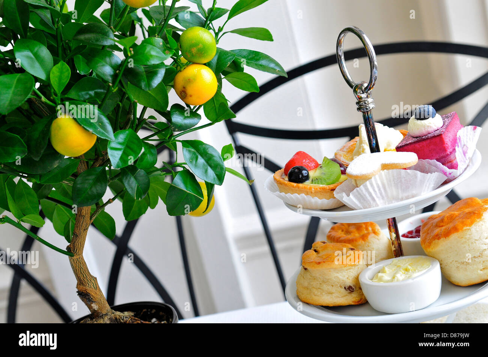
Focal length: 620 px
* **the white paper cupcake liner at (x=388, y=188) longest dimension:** 9 centimeters.
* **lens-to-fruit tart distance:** 59 centimeters.
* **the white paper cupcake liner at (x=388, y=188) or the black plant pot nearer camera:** The white paper cupcake liner.
